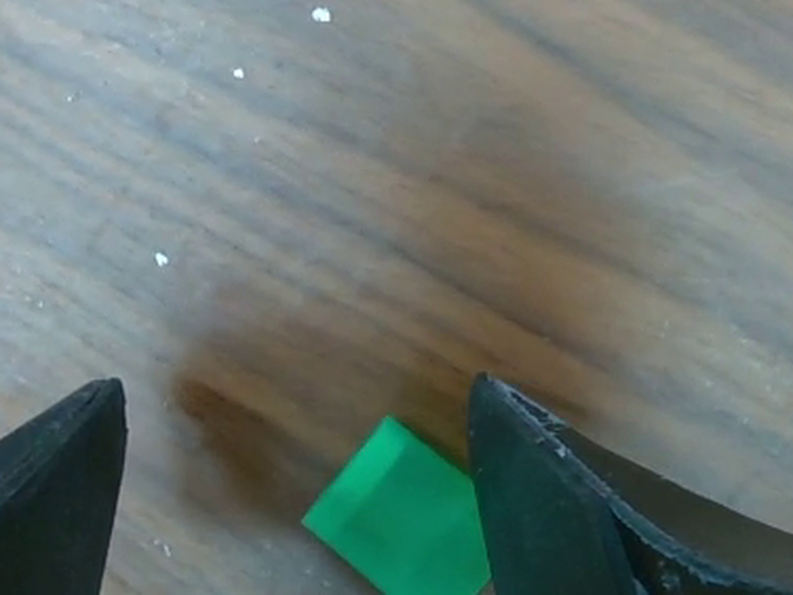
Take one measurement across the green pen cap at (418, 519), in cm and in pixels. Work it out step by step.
True span ≈ 2.8 cm
Edges: (368, 580), (461, 469)
Apparent span = √((461 - 368)² + (580 - 469)²) = 145 px
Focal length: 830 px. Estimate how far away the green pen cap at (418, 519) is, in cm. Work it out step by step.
Depth = focal length · true span / apparent span = 830 · 2.8 / 145 = 16.0 cm
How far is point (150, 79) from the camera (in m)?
0.156
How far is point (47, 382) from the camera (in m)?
0.168
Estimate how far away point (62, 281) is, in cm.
16.5
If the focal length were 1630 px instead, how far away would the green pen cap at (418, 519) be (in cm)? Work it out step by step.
Depth = focal length · true span / apparent span = 1630 · 2.8 / 145 = 31.5 cm
